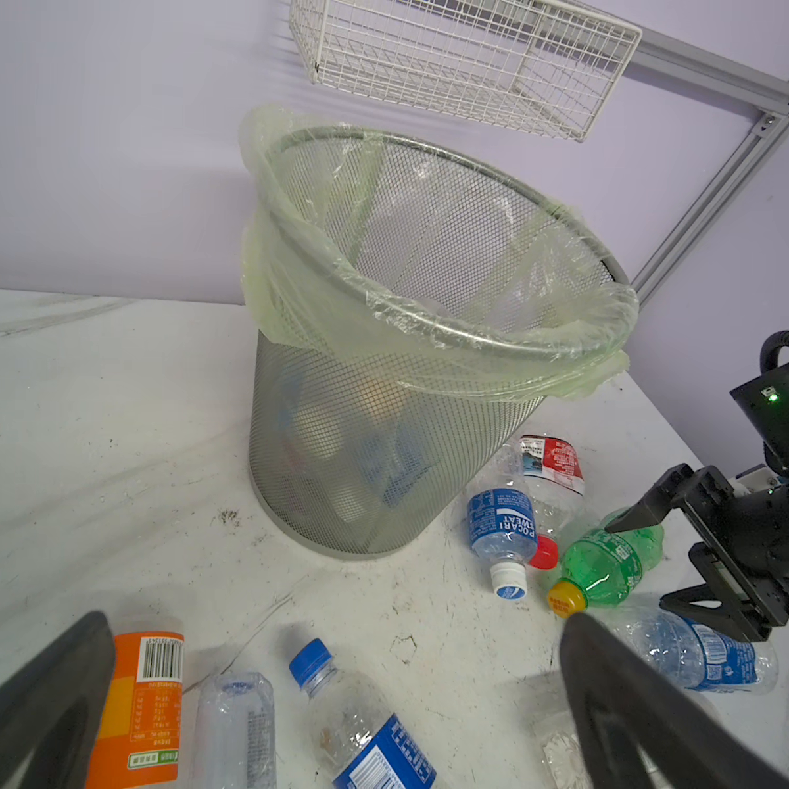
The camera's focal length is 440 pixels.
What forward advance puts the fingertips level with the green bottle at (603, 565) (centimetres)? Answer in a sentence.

The gripper's remaining advance to be level with the green bottle at (603, 565) is 25.0 centimetres.

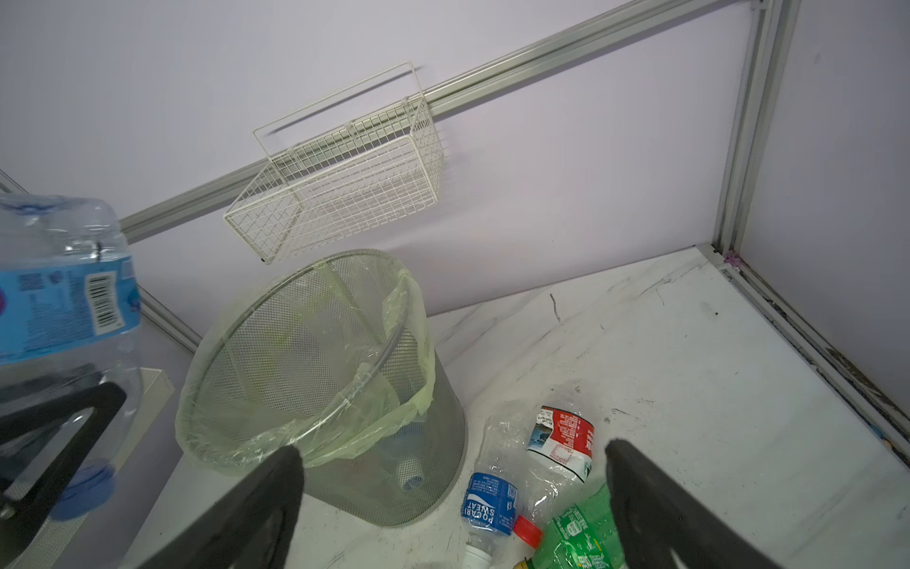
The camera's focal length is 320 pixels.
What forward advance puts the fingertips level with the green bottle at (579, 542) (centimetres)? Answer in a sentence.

The gripper's remaining advance to be level with the green bottle at (579, 542) is 11.5 centimetres.

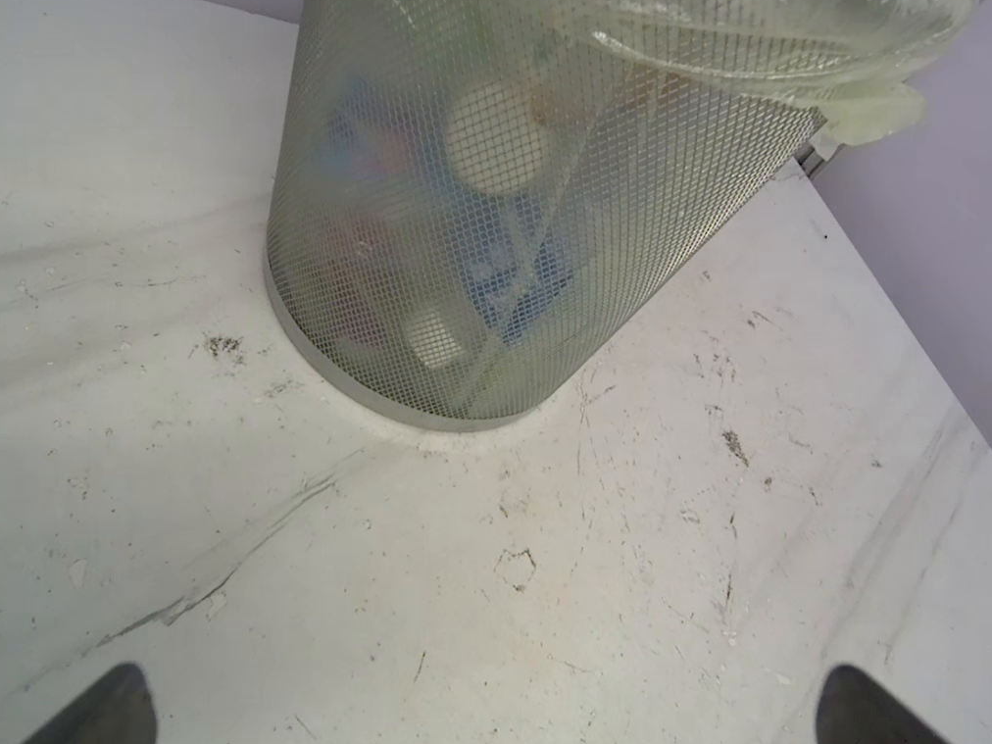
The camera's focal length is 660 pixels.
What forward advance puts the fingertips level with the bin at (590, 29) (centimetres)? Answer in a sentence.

The gripper's remaining advance to be level with the bin at (590, 29) is 14.9 centimetres.

